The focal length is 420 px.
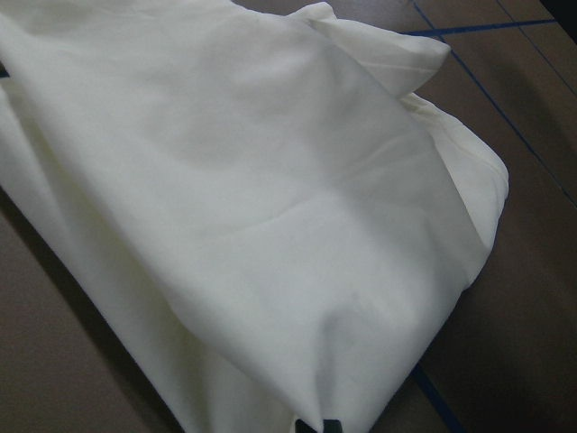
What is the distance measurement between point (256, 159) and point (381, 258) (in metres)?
0.09

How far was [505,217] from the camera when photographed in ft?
1.29

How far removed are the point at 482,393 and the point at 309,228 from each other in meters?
0.15

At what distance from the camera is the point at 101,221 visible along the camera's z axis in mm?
174

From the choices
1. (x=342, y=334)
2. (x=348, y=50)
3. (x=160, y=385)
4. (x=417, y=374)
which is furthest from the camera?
(x=348, y=50)

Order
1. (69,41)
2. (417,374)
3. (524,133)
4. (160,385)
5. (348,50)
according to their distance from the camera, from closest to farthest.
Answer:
(160,385), (69,41), (417,374), (348,50), (524,133)

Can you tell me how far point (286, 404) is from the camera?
14.9 cm

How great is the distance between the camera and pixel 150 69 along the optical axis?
22.6 centimetres

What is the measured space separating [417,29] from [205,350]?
477 millimetres

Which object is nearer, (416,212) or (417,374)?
(417,374)

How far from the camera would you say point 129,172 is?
182mm

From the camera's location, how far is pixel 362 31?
0.33m

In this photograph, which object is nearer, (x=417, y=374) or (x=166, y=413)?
(x=166, y=413)

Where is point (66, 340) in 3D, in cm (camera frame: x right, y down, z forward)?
(-8.2, 4.5, 15.5)

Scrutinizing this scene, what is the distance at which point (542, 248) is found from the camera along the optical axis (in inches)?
15.91

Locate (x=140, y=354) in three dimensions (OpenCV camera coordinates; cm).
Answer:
(-5.8, 5.3, 16.4)

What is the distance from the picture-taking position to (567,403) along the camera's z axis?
0.30 metres

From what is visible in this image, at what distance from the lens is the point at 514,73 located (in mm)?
641

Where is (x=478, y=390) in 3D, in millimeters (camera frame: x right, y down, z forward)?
(118, 107, 261)

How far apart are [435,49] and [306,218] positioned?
21.8 centimetres

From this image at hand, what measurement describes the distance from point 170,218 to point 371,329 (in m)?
0.11

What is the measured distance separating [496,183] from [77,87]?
12.84 inches

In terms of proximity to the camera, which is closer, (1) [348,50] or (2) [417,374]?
(2) [417,374]
